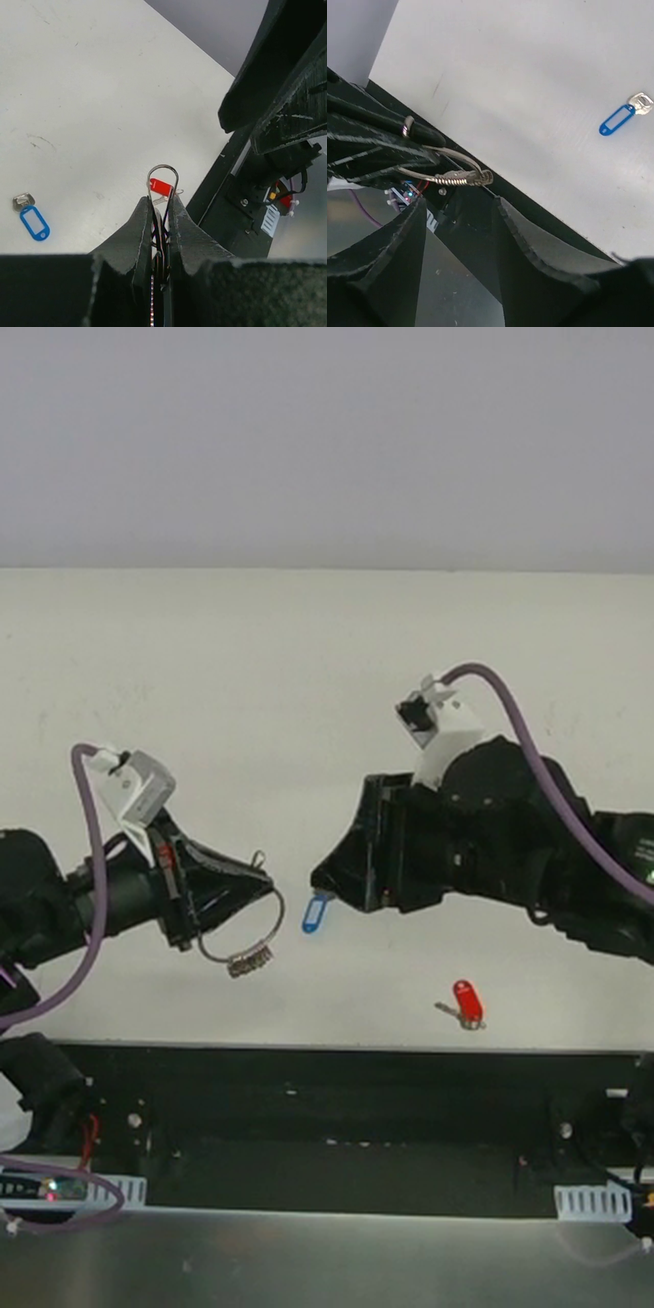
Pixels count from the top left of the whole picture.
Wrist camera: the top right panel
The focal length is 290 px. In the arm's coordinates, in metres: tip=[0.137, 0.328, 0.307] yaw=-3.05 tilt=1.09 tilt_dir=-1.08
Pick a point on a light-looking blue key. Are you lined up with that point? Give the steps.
Light-looking blue key: pixel (621, 116)
Going straight down, the gripper lands at: (593, 192)
Error right in the picture ≈ 0.038 m
Error up in the picture ≈ 0.094 m
Picture right, in the arm's axes = (cos(yaw), sin(yaw)) = (cos(-3.05), sin(-3.05)) = (-0.996, -0.091)
Picture up, in the arm's axes = (-sin(yaw), cos(yaw)) = (0.091, -0.996)
Move = error right × picture right + error up × picture up = 0.038 × (-0.996, -0.091) + 0.094 × (0.091, -0.996) = (-0.029, -0.097) m
Goal = tip + move = (0.137, 0.328) + (-0.029, -0.097) = (0.108, 0.231) m
Length of the move = √((-0.029)² + (-0.097)²) = 0.101 m
Lined up (within 0.02 m)? 0.101 ≥ 0.02, so no
